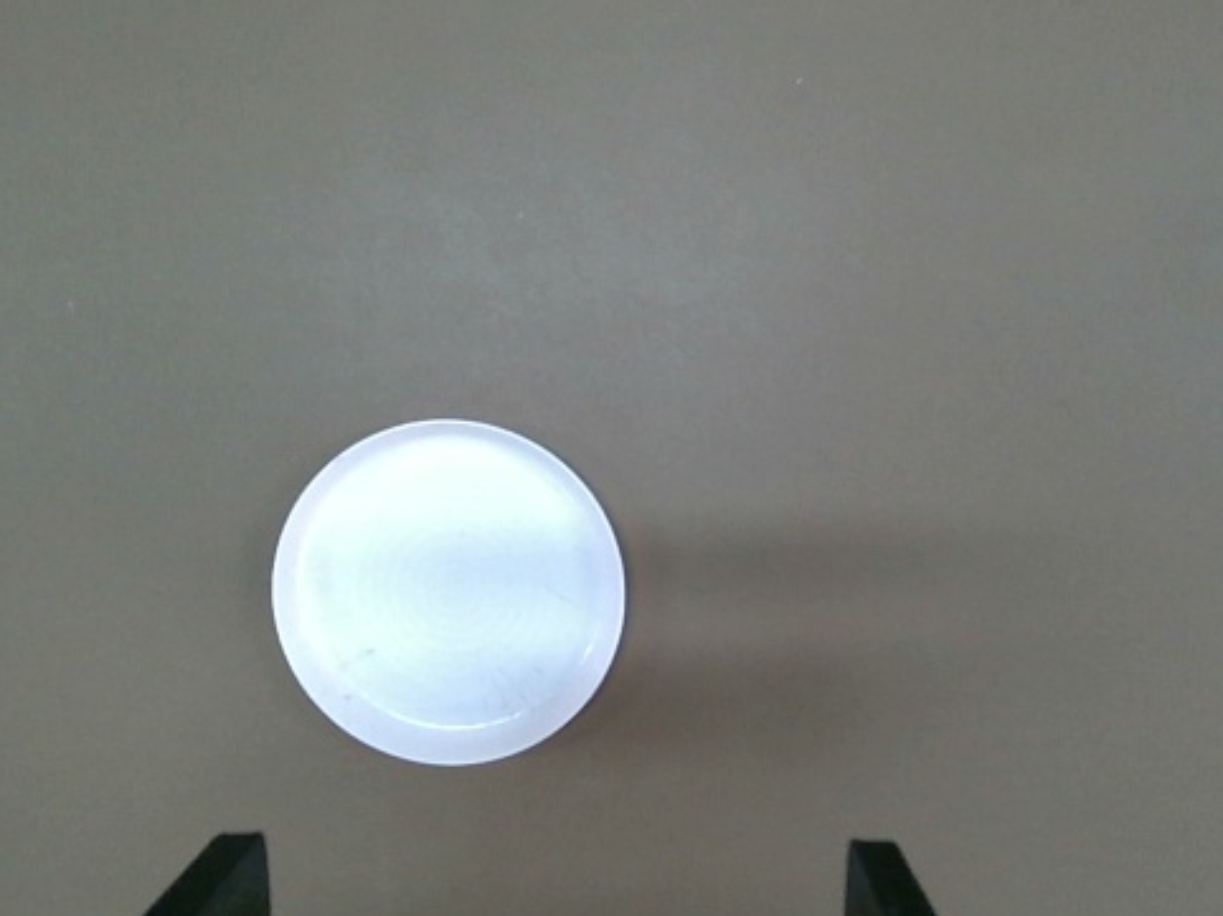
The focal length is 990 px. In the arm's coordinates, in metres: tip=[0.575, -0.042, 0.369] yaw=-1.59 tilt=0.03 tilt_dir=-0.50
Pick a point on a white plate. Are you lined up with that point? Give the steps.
White plate: pixel (450, 592)
Going straight down, the gripper lands at: (594, 559)
Error right in the picture ≈ -0.079 m
Error up in the picture ≈ -0.018 m
Picture right, in the arm's axes = (cos(yaw), sin(yaw)) = (cos(-1.59), sin(-1.59)) = (-0.019, -1.000)
Picture up, in the arm's axes = (-sin(yaw), cos(yaw)) = (1.000, -0.019)
Move = error right · picture right + error up · picture up = -0.079 · (-0.019, -1.000) + (-0.018) · (1.000, -0.019) = (-0.016, 0.079) m
New position = tip + move = (0.575, -0.042) + (-0.016, 0.079) = (0.559, 0.037) m
Length of the move = √((-0.016)² + 0.079²) = 0.081 m
Lined up (within 0.02 m)? 0.081 ≥ 0.02, so no
